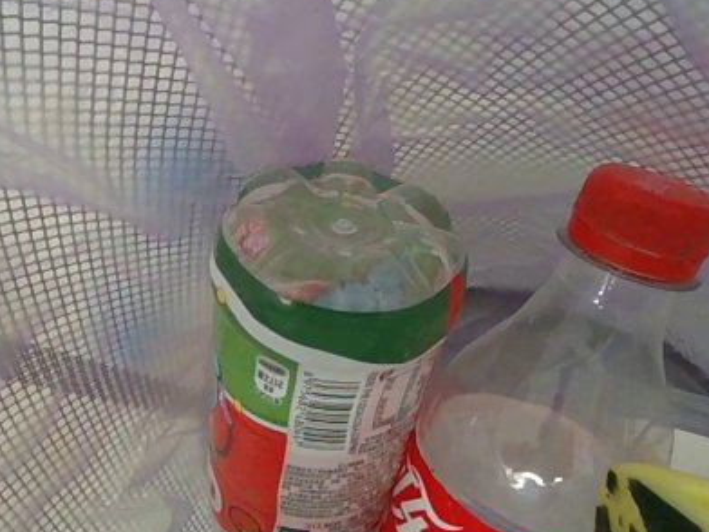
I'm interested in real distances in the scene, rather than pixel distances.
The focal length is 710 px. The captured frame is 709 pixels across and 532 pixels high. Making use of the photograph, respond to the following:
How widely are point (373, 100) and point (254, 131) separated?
0.090ft

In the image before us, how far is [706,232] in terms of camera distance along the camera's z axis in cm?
15.8

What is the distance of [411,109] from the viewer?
161 mm

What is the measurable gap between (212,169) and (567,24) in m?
0.08

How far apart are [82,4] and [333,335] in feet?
0.25

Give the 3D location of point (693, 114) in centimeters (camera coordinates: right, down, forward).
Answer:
(6.9, -3.1, 15.3)

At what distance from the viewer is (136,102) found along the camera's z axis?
136 millimetres

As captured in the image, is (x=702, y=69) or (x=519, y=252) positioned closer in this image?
(x=702, y=69)

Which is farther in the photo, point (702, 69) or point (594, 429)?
point (594, 429)

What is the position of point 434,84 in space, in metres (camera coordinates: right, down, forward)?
(0.017, -0.039, 0.152)

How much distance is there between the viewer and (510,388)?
18.7 cm

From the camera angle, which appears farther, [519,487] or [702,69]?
[519,487]

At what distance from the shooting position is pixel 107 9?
11.5 centimetres

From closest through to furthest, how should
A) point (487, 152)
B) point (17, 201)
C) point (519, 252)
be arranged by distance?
point (17, 201)
point (487, 152)
point (519, 252)

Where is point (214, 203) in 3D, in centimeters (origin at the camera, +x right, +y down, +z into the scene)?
(-3.5, -1.6, 17.5)

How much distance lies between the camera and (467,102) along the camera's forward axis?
0.521ft

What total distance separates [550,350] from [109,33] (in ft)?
0.41

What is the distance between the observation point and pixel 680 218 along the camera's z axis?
0.515 feet

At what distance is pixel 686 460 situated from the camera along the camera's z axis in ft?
0.77

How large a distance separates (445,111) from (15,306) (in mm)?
107

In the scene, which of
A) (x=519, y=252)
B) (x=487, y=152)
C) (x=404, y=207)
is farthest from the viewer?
(x=519, y=252)

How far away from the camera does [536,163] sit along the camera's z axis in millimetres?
184

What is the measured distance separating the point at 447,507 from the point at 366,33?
0.12 metres
